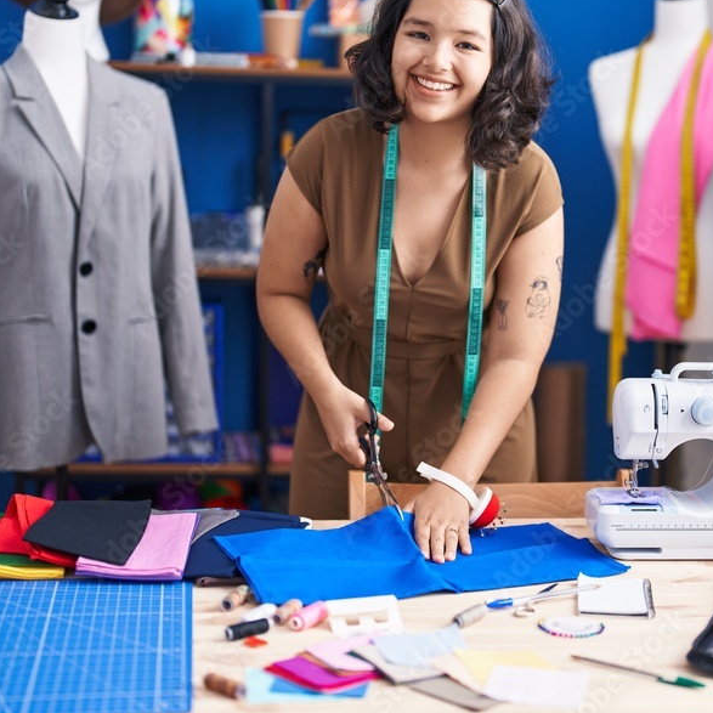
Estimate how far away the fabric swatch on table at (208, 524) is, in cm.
186.6
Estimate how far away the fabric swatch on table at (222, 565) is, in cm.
176.1
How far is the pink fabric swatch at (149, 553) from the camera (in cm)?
170.7
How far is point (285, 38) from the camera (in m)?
3.52
